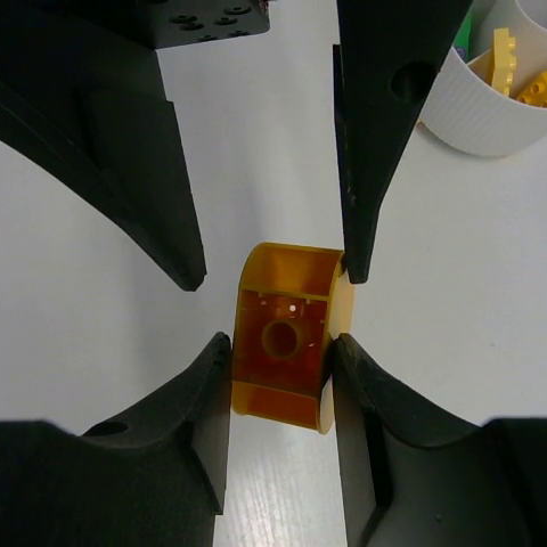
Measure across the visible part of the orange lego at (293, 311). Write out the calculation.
Physical size ≈ 5.9 cm
Edges: (278, 421), (303, 247)
Size in pixels = sqrt((303 - 278)^2 + (421 - 247)^2) = 176 px
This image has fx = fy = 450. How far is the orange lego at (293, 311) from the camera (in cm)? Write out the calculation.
Depth = focal length * physical size / size in pixels = 450 * 5.9 / 176 = 15.1 cm
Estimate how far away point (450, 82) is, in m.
0.34
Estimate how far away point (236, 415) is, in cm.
33.1
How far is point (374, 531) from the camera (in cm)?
7.9
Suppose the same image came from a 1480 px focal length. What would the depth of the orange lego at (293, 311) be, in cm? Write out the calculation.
Depth = focal length * physical size / size in pixels = 1480 * 5.9 / 176 = 49.6 cm
